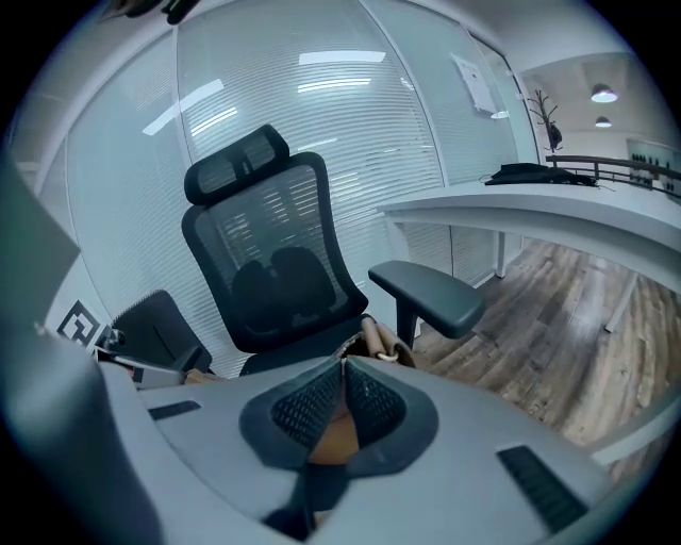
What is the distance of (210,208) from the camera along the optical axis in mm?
433

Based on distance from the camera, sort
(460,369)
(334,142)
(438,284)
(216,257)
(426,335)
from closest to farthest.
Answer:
(438,284), (216,257), (334,142), (460,369), (426,335)

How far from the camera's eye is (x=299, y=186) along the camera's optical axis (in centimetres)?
45.1

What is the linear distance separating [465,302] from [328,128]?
0.738 m

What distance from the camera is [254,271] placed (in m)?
0.461

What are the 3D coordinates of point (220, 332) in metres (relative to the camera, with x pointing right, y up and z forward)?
(-0.606, -0.291, 0.672)

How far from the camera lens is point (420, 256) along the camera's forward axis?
786 millimetres

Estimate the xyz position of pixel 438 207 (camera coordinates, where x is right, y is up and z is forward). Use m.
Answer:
(0.235, 0.164, 0.339)

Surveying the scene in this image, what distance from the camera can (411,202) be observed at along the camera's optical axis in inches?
16.92

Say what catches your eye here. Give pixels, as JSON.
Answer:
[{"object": "ring", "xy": [387, 358]}]

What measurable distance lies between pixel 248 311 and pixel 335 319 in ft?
0.954

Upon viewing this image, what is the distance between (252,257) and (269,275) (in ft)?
0.257

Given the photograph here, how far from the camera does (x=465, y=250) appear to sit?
2.834 feet

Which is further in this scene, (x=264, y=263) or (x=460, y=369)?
(x=460, y=369)

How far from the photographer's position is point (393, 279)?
0.285m

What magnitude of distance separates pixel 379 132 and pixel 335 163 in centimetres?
25.5

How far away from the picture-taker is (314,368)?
84 mm

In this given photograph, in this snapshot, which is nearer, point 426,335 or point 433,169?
point 433,169
